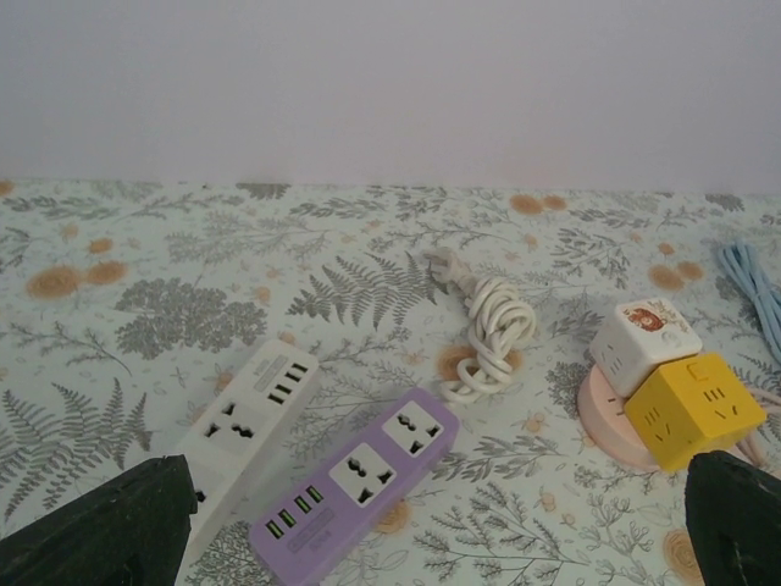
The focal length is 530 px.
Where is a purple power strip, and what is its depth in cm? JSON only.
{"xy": [321, 519], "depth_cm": 32.9}
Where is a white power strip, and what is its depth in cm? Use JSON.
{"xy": [249, 418], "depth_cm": 36.8}
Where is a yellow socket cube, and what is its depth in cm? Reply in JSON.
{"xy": [694, 412], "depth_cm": 35.8}
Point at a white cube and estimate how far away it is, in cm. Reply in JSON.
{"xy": [644, 338], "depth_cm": 39.7}
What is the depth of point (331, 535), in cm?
32.4
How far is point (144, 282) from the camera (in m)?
0.475
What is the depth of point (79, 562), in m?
0.067
